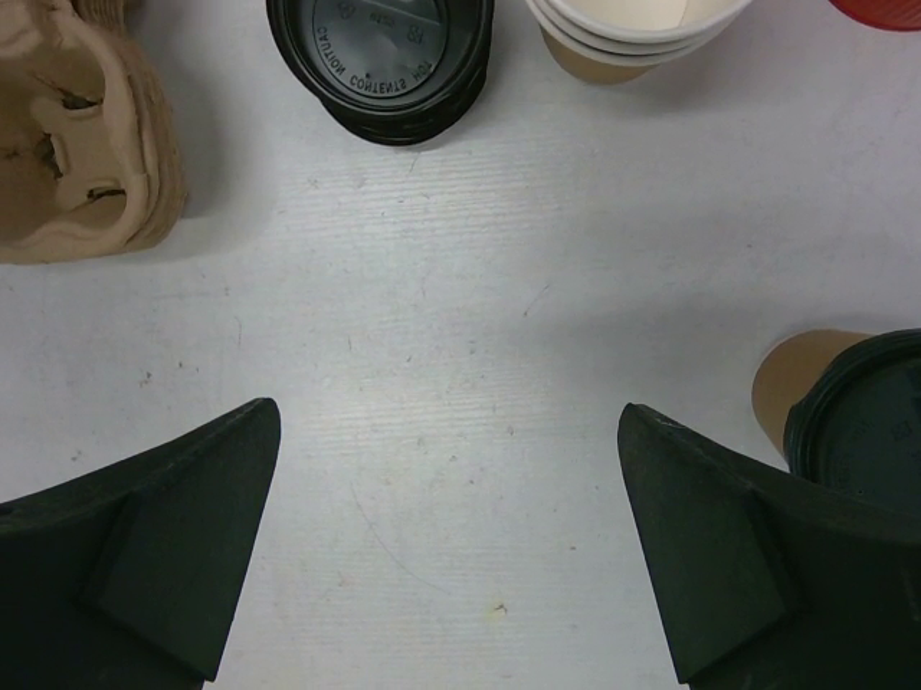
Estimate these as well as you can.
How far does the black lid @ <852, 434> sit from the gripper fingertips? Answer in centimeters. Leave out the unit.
15.8
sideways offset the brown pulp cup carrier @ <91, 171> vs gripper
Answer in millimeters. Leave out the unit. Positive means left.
188
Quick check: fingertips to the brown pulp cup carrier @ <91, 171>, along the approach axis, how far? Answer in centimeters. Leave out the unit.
17.5
